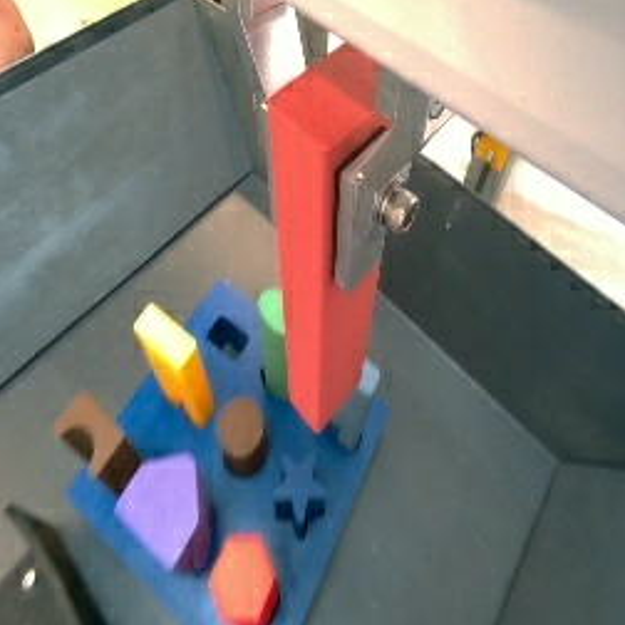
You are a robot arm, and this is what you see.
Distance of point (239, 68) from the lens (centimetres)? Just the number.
54.8
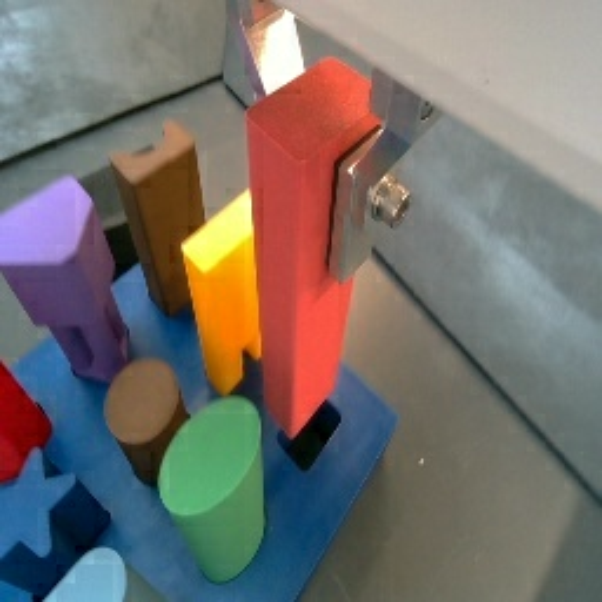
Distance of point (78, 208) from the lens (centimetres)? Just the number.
20.5
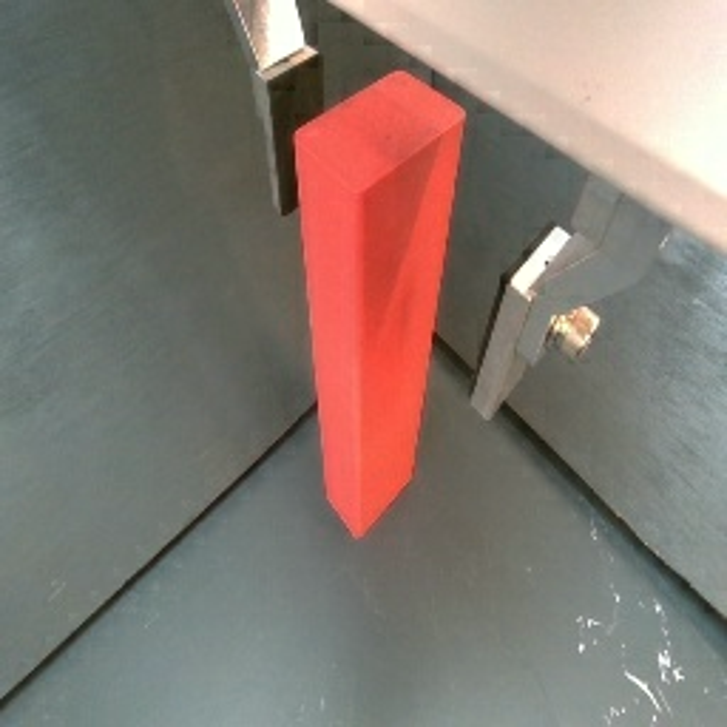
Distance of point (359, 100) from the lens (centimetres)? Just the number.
11.9
